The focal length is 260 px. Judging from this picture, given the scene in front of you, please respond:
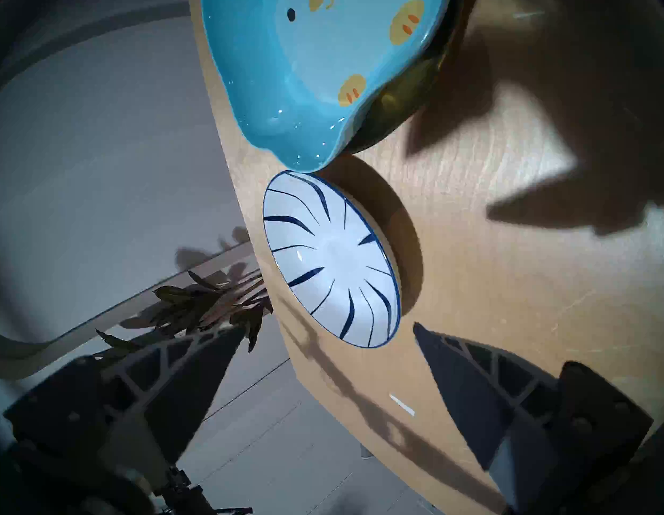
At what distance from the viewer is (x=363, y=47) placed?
0.518ft

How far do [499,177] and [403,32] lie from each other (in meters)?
0.103

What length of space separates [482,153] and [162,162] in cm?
157.9

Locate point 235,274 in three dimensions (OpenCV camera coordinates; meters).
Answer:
(-0.602, 0.106, 1.585)

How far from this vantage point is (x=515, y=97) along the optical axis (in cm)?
11.5

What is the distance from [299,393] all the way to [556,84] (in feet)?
9.047

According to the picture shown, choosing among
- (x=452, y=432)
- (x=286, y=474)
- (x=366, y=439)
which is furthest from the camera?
(x=286, y=474)

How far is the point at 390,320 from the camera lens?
0.238 meters

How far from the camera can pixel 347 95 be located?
0.611 ft

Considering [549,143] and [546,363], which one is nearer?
[549,143]

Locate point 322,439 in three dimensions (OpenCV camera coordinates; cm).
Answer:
(-8.2, 158.0, 211.1)

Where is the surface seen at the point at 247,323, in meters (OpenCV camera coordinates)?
(-0.470, 0.366, 1.421)

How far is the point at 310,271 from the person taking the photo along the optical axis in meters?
0.343

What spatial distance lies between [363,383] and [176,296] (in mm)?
1251

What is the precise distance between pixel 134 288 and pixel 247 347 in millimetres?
980

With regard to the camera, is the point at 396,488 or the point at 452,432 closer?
the point at 452,432

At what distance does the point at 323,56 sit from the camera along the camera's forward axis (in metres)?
0.183

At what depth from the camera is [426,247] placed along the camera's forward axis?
0.205 metres

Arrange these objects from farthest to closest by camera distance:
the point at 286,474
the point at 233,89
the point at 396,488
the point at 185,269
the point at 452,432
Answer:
the point at 286,474
the point at 396,488
the point at 185,269
the point at 452,432
the point at 233,89

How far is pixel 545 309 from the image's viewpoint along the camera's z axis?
0.500ft

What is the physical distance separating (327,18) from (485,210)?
175 mm

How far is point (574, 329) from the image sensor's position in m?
0.141

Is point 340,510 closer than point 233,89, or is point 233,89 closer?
point 233,89
